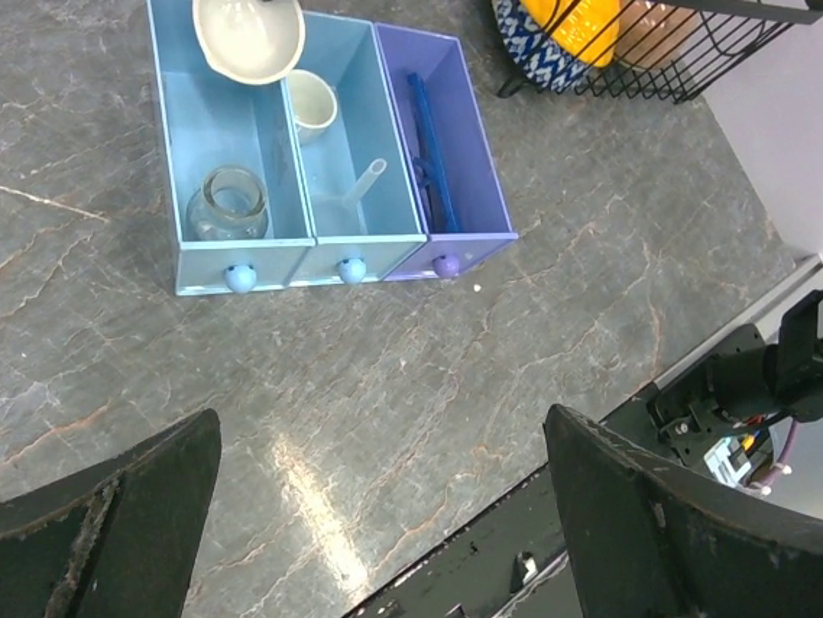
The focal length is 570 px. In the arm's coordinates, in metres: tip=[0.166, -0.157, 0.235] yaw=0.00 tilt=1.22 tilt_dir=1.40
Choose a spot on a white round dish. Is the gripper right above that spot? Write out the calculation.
White round dish: pixel (248, 32)
Where the gripper would land: (231, 480)
Offset right in the image: about -0.025 m, after correcting for the viewing angle (in raw pixels, the point is right of the landing spot)
Offset up in the image: about 0.252 m
Image right, in the arm's axes = (cos(yaw), sin(yaw)) = (cos(0.00), sin(0.00)) = (1.000, 0.000)
Image up, in the arm's axes = (-sin(yaw), cos(yaw)) = (0.000, 1.000)
Move = offset right * image right + offset up * image up = -0.025 * (1.000, 0.000) + 0.252 * (0.000, 1.000) = (-0.025, 0.252) m
Goal = tip + move = (0.166, -0.157) + (-0.025, 0.252) = (0.141, 0.095) m
Distance to move = sqrt((-0.025)^2 + 0.252^2) = 0.253 m
Lined up (within 0.02 m)? 0.253 >= 0.02, so no
